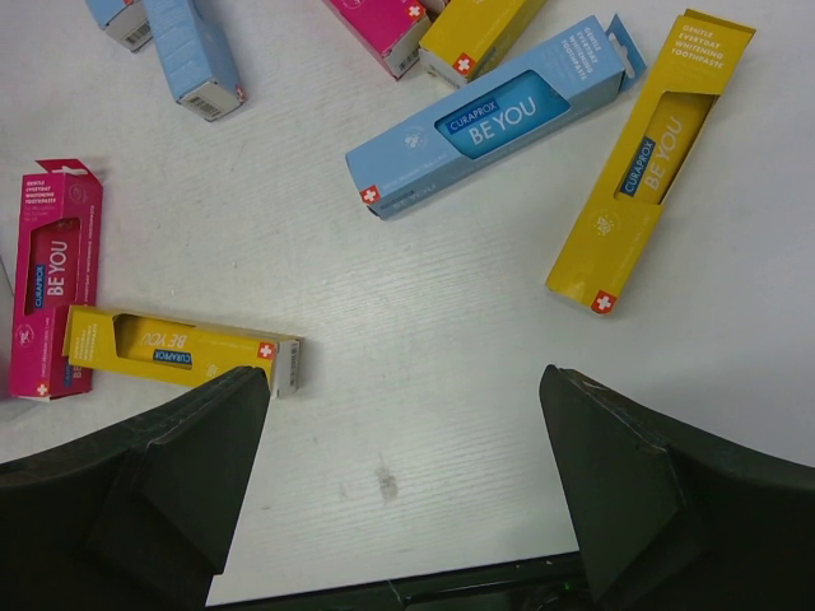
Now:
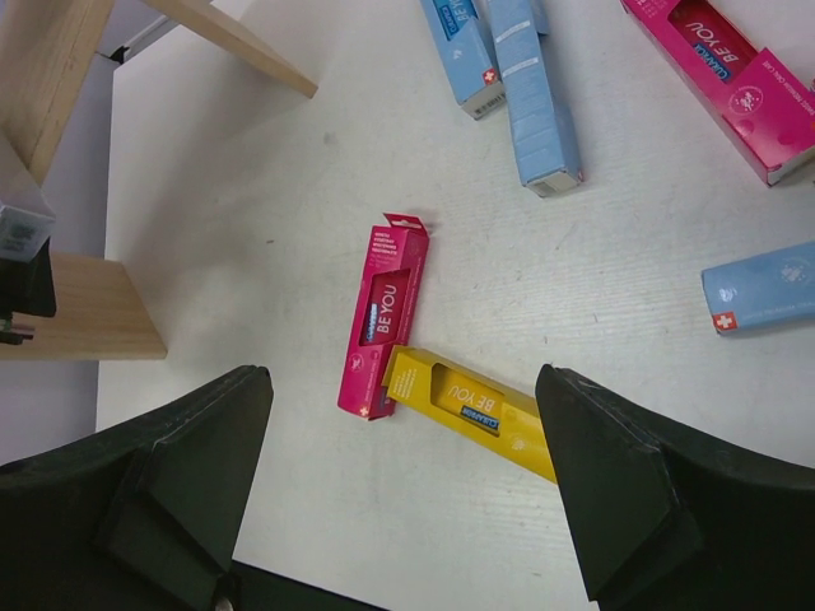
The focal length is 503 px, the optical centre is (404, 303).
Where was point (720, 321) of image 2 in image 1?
[366, 196]
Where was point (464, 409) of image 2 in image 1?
[156, 353]
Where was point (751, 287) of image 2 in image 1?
[385, 158]
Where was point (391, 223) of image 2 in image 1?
[49, 171]
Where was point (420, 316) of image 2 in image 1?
[105, 272]
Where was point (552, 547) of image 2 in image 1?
[275, 475]
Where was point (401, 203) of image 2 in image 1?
[66, 152]
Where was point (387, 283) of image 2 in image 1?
[54, 239]
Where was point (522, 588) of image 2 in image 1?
[255, 529]
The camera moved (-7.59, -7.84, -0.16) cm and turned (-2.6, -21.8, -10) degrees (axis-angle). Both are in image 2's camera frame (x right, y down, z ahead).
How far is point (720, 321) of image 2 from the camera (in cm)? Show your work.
Same point in image 1: (366, 196)
Lens distortion: small
With the camera's turn undone = (366, 196) rotated by (2.6, 21.8, 10) degrees = (585, 178)
Parallax in y = 178 − 321 = -143 px
Pixels from centre = 178 − 303 = -125 px
Depth = (focal length × move down − pixels from centre × move ahead) / parallax = (503 × (-7.84) − (-125) × (-0.16)) / (-143) = (-3943.52 − 20) / (-143) = -3963.52 / (-143) = 27.7 cm
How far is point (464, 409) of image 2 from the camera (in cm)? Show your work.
Same point in image 1: (156, 353)
Lens distortion: small
With the camera's turn undone = (156, 353) rotated by (2.6, 21.8, 10) degrees = (362, 302)
Parallax in y = 302 − 409 = -107 px
Pixels from centre = 302 − 303 = -1 px
Depth = (focal length × move down − pixels from centre × move ahead) / parallax = (503 × (-7.84) − (-1) × (-0.16)) / (-107) = (-3943.52 − 0.16) / (-107) = -3943.68 / (-107) = 36.9 cm
